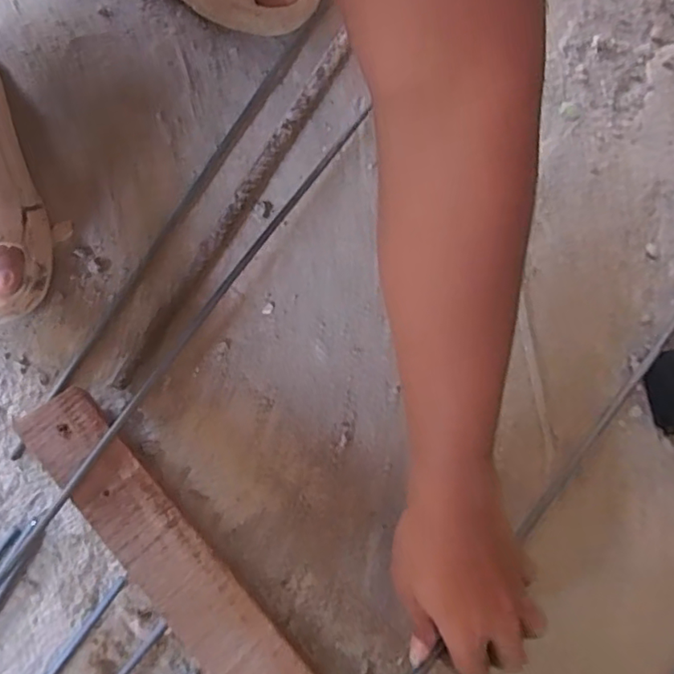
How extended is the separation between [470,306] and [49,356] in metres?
0.347

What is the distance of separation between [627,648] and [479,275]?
36.5 cm

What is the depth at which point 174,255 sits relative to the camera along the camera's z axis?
484 millimetres

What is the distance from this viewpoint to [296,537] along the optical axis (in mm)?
466

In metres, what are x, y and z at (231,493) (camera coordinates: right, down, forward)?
(-0.088, 0.127, 0.466)

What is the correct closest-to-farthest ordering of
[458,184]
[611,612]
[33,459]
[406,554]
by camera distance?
[458,184], [406,554], [33,459], [611,612]

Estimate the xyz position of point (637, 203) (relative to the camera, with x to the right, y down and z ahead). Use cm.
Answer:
(26.5, -12.2, 54.5)

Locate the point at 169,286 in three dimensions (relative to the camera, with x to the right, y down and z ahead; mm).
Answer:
(-147, -45, 479)

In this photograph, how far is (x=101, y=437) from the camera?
1.364ft

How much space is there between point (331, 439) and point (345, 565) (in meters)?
0.098

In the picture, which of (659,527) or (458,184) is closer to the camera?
(458,184)

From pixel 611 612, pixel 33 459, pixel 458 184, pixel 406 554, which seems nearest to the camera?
pixel 458 184

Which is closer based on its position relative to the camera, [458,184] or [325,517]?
[458,184]

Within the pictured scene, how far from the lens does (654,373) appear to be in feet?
1.691

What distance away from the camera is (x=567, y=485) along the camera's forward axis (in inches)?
19.80

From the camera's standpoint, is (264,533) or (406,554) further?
(264,533)

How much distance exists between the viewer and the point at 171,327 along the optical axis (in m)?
0.474

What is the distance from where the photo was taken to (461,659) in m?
0.393

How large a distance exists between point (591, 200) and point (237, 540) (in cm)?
42.8

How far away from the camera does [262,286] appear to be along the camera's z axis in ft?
1.615

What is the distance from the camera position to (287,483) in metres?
0.472

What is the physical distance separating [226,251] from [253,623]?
11.50 inches

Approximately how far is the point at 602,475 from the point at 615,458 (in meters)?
0.018
